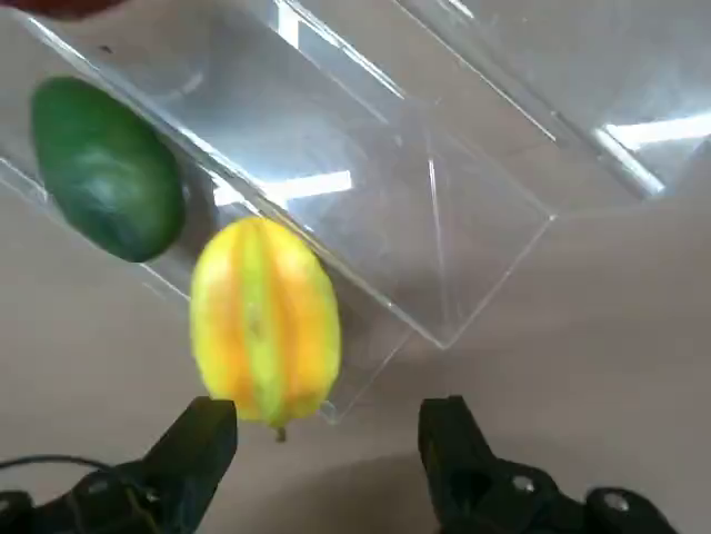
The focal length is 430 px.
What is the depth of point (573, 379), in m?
0.296
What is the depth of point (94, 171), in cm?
18.4
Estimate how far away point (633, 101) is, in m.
0.280
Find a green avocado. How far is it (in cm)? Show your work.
Position in the image: (106, 167)
Endpoints: (37, 86), (168, 246)
Span in pixels = √((168 − 37)² + (246 − 86)²) = 207 px
Physical span ≈ 9.4 cm
Distance from the camera = focal length × physical span / span in pixels = 430 × 9.4 / 207 = 19.5 cm
